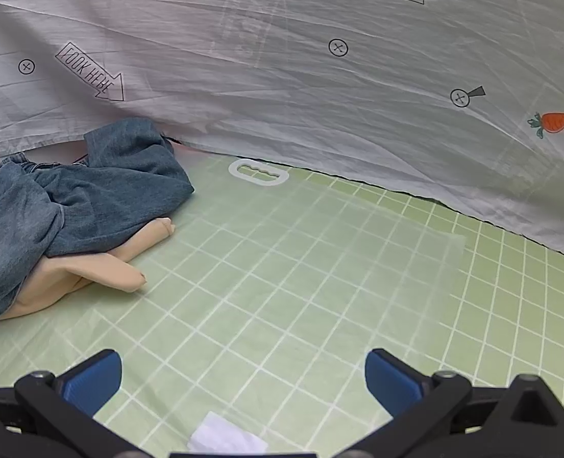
Depth-wise, the spot at pixel (172, 314) or the spot at pixel (282, 249): which comes first?

the spot at pixel (172, 314)

How far away from the viewer does the spot at pixel (141, 174) sit?

510 mm

What's the distance from my viewpoint to the spot at pixel (292, 373)?

325 mm

Range to the spot at pixel (428, 72)?

472 mm

nearer the camera? the spot at pixel (322, 268) or the spot at pixel (460, 171)

the spot at pixel (322, 268)

What's the length of the vector from the spot at pixel (460, 171) to the spot at pixel (141, 174)?

467 mm

